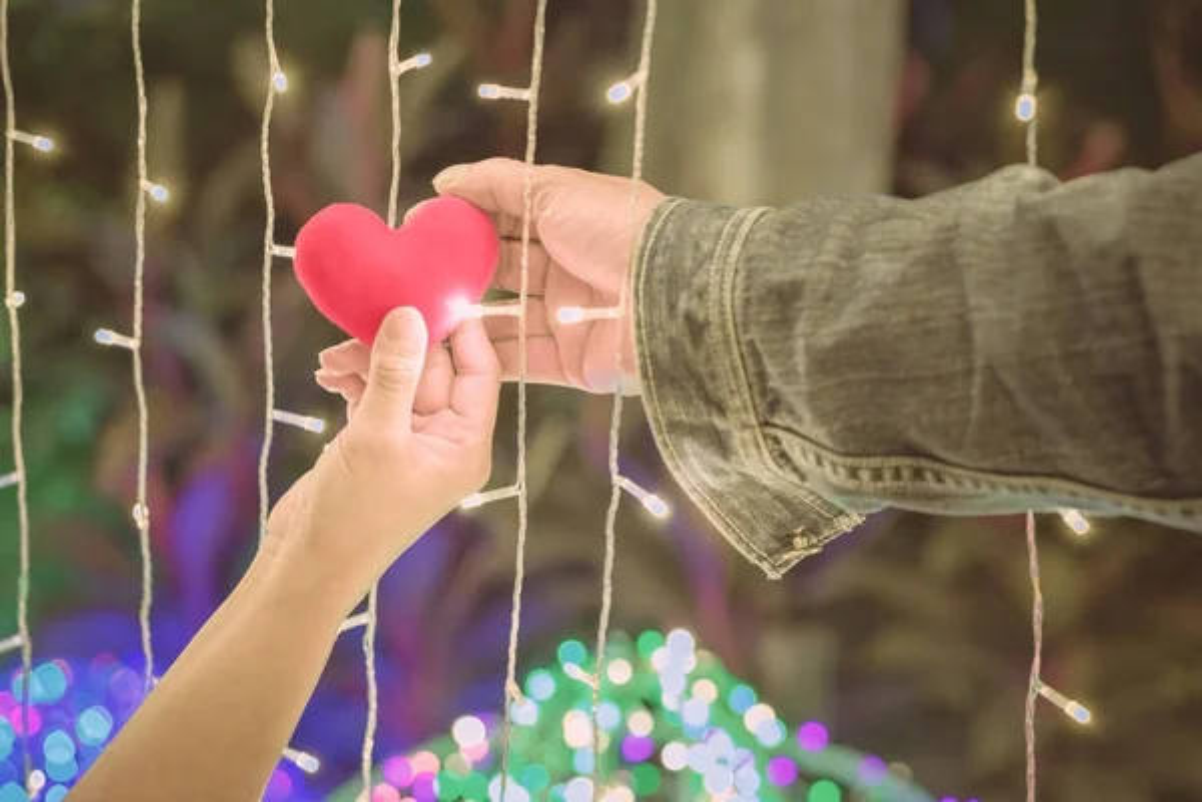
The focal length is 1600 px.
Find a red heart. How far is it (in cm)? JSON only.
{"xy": [395, 265], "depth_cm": 60.7}
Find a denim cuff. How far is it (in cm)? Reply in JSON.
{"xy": [718, 389], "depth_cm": 56.2}
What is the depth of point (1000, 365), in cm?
49.8
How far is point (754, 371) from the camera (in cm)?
54.9
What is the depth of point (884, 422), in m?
0.521
